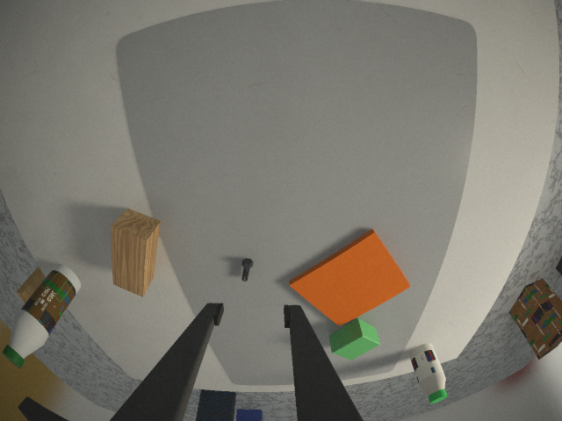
need distance the tile seen at (x=352, y=280) to the bottle seen at (x=41, y=313)
roughly 37.8cm
Tell me which of the block seen at (x=133, y=251) and the bolt seen at (x=247, y=265) sits nearer to the lens.
the block
Estimate how far from the lens the tile seen at (x=352, y=280) is.
roughly 25.4cm
Tell me if the bottle seen at (x=41, y=313) is nearer to the camera than 11cm.
nope
Range to pixel (x=302, y=290)?
roughly 26.0cm
How far is the bolt seen at (x=247, y=265) to the block seen at (x=133, y=251)?
roughly 10.9cm
Please tell me the depth of pixel (x=289, y=54) as seen from the camera.
roughly 16.0cm
Does pixel (x=385, y=383) lie farther from the camera than pixel (x=523, y=292)?
yep
